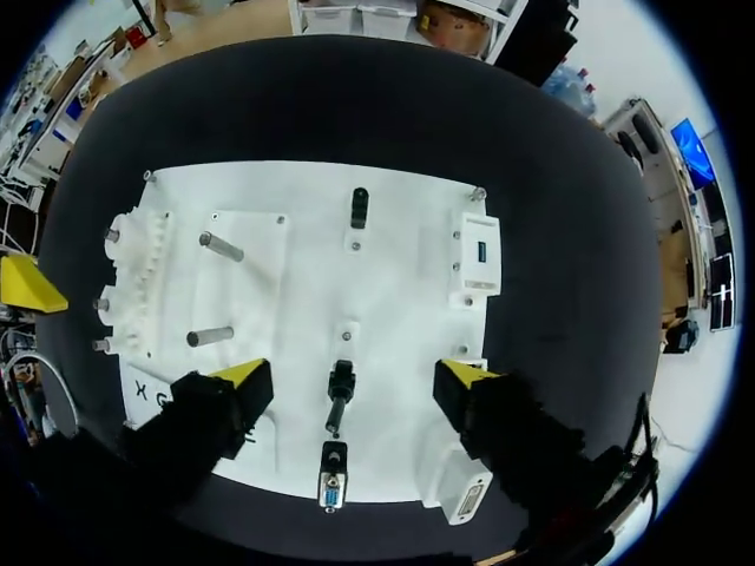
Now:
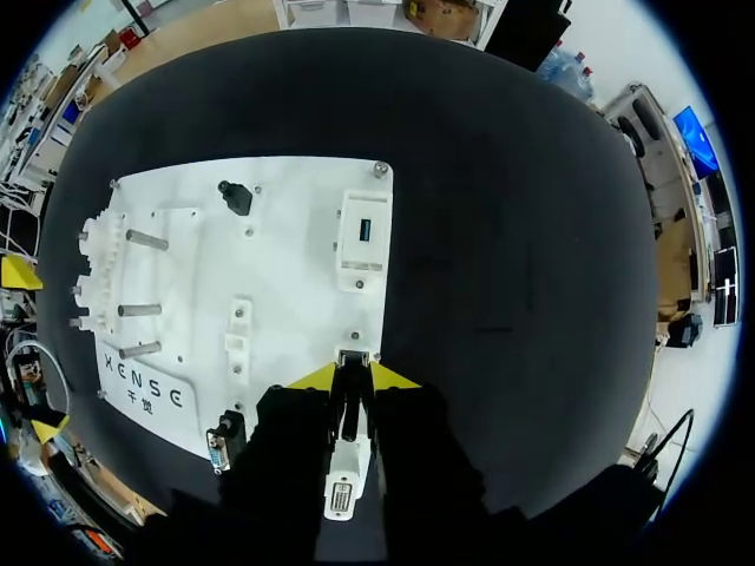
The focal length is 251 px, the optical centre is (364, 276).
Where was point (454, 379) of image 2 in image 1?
[529, 380]
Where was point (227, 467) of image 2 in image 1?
[339, 505]
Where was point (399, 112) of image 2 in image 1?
[477, 138]
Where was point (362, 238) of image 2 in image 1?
[480, 260]
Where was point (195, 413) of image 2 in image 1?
[273, 448]
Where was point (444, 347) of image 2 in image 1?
[523, 353]
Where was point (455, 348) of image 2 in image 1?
[531, 353]
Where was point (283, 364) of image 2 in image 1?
[392, 385]
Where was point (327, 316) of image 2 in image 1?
[439, 332]
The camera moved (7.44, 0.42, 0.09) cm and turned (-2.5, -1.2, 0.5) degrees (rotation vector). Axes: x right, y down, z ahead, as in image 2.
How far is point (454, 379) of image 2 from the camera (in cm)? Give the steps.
In image 1: (529, 380)
Lens distortion: too large to triangulate
Depth ≈ 15.7 cm
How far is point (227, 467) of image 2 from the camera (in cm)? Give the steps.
In image 1: (339, 505)
Lens distortion: too large to triangulate
Depth ≈ 10.3 cm
